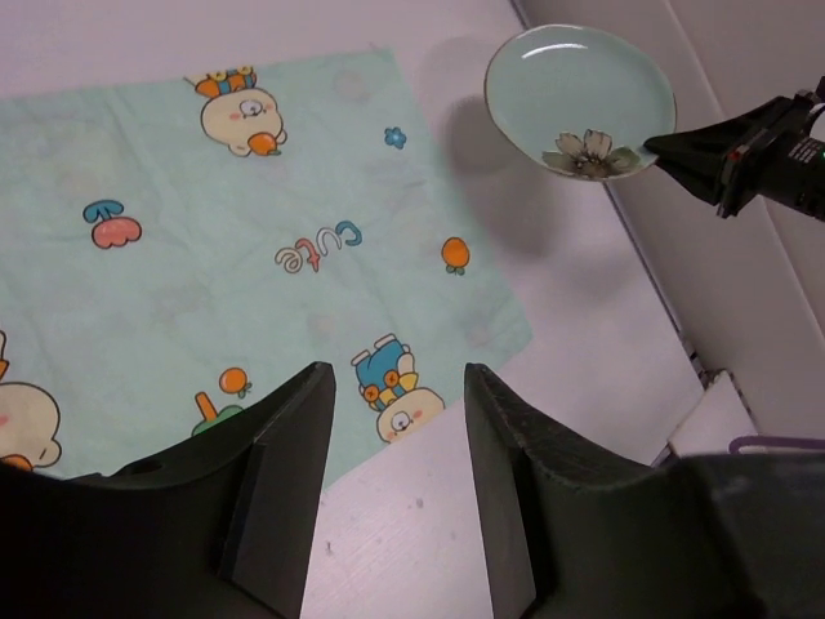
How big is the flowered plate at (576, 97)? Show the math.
Actual size ≈ 17.6 cm
Edge pixels: (500, 49), (643, 141)
Apparent size = √((643 - 500)² + (141 - 49)²) = 170 px
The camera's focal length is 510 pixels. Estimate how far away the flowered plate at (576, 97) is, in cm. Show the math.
Distance = focal length × actual size / apparent size = 510 × 17.6 / 170 = 52.8 cm
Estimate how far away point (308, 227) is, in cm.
44.6
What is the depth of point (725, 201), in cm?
46.4
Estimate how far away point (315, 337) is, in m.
0.427
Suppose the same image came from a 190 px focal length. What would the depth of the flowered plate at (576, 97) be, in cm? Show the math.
Distance = focal length × actual size / apparent size = 190 × 17.6 / 170 = 19.7 cm
